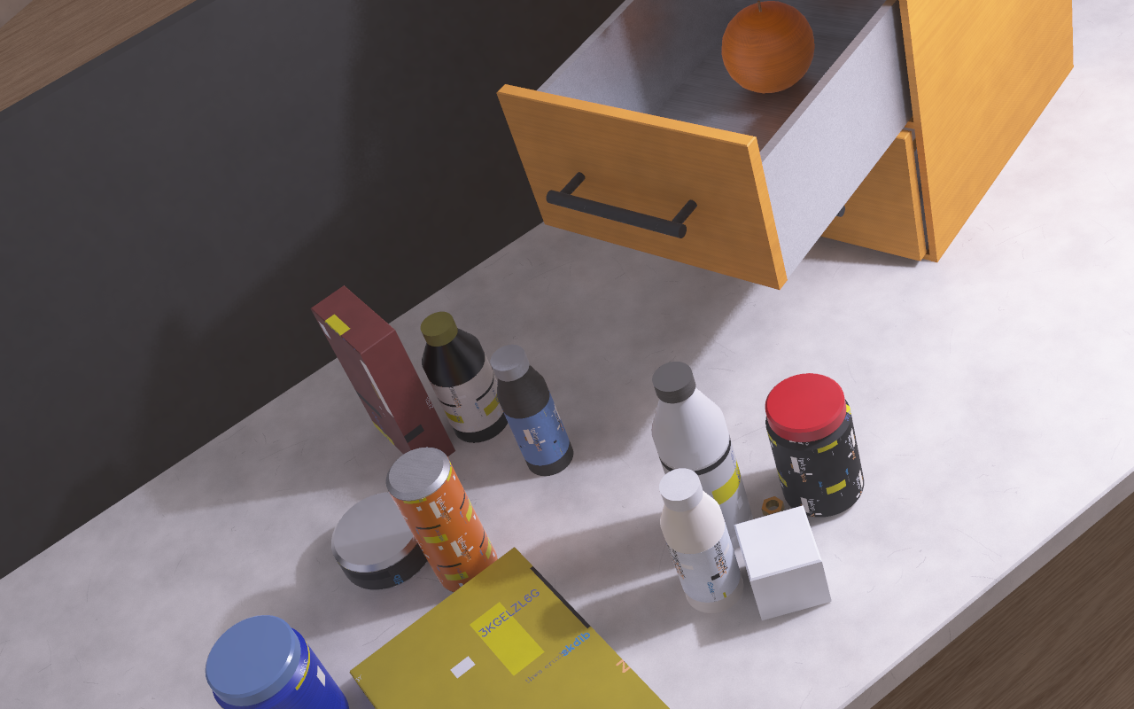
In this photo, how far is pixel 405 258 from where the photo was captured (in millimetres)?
1565

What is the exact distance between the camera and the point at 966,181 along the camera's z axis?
129.5cm

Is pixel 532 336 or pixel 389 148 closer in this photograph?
pixel 532 336

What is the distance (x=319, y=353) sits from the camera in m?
1.564

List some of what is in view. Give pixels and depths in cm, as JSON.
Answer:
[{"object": "bottle", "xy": [462, 379], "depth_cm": 123.5}]

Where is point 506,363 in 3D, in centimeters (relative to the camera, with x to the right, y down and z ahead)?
(-5.0, 0.8, 116.1)

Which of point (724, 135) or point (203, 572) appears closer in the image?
point (724, 135)

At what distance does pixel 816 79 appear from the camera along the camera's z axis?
1264 millimetres

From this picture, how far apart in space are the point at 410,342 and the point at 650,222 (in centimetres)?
42.0

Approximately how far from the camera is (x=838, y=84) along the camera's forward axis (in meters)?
1.078

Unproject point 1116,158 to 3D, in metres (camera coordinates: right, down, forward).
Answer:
(0.519, -0.185, 1.326)

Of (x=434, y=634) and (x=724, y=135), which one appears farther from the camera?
(x=434, y=634)

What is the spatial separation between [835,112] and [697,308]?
30.1cm

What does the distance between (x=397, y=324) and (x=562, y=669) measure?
0.493 metres

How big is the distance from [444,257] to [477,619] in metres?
0.579

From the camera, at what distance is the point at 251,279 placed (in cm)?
146.8

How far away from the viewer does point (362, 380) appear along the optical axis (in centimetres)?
124.1

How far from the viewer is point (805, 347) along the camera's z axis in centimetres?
126.4
